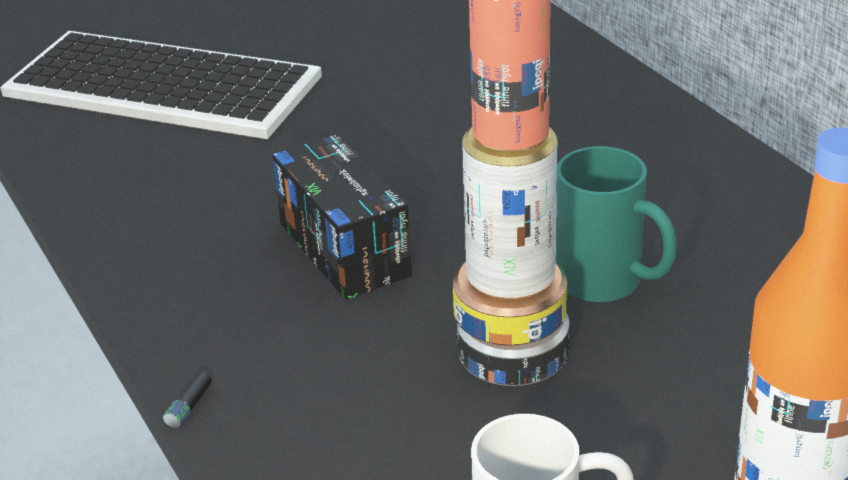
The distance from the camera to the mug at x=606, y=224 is 43.6 inches.
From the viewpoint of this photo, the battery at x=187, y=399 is 41.5 inches away.
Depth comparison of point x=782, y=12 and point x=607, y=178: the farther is point x=782, y=12.
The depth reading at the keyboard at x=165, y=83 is 57.0 inches.
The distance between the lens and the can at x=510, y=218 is 39.3 inches.
